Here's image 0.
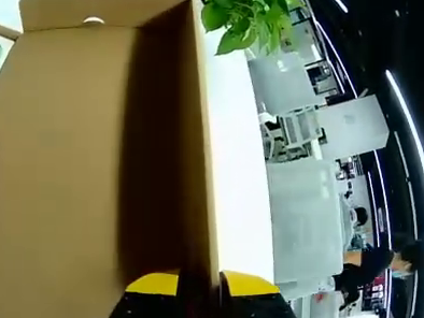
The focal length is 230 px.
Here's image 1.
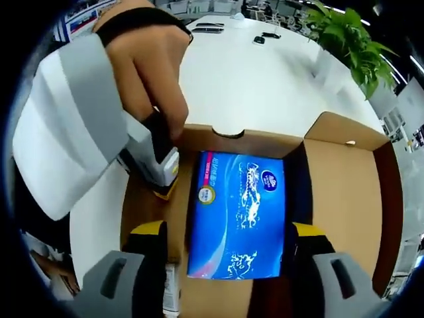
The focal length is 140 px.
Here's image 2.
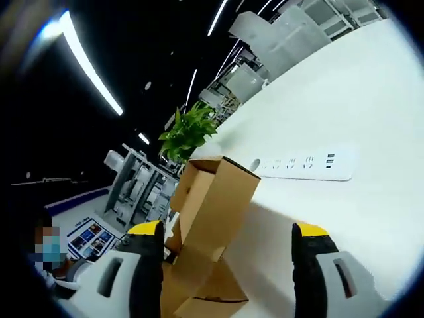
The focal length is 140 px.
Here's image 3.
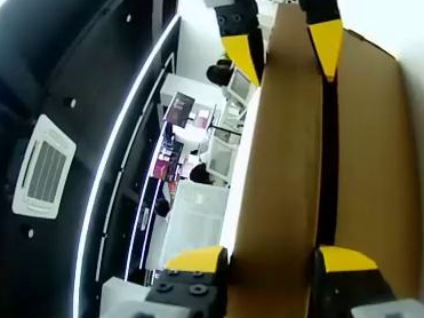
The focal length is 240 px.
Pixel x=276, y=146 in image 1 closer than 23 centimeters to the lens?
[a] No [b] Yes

b

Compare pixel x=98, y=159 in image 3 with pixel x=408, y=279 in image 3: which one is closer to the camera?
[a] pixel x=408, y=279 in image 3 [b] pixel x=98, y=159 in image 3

a

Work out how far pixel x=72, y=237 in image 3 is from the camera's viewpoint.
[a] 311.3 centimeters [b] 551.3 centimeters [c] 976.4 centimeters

a

